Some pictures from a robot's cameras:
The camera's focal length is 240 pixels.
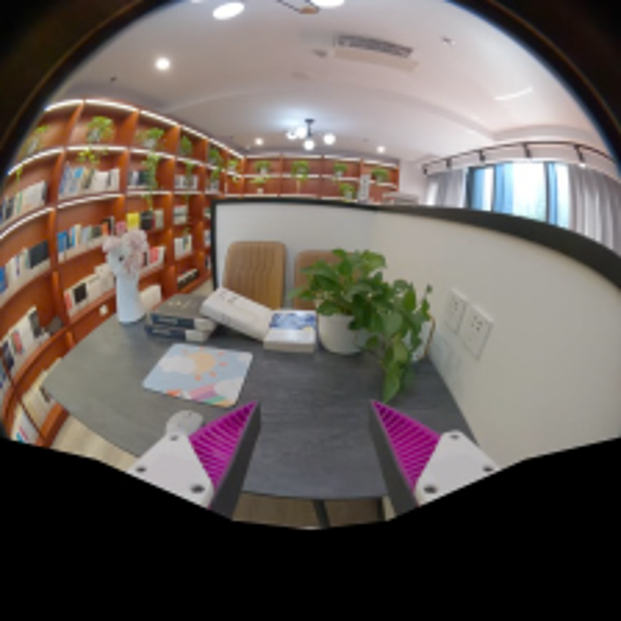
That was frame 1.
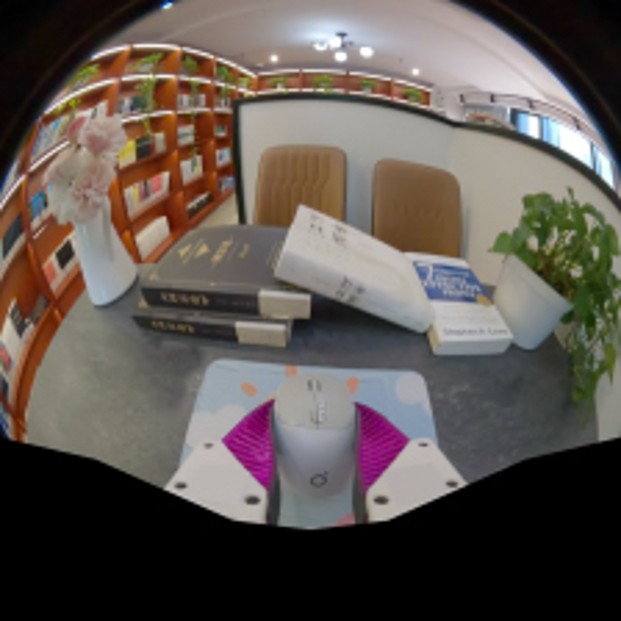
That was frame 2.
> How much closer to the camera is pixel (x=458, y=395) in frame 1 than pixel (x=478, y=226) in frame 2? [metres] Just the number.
0.324
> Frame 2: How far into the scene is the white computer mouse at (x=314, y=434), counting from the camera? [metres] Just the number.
0.111
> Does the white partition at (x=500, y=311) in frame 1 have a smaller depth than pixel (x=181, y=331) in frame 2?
no
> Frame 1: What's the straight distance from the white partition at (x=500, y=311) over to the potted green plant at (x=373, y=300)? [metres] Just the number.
0.289
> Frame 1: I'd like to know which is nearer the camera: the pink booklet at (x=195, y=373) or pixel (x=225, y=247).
pink booklet at (x=195, y=373)
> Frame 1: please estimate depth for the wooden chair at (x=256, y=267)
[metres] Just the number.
1.525
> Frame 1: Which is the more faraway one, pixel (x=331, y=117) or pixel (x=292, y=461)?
pixel (x=331, y=117)
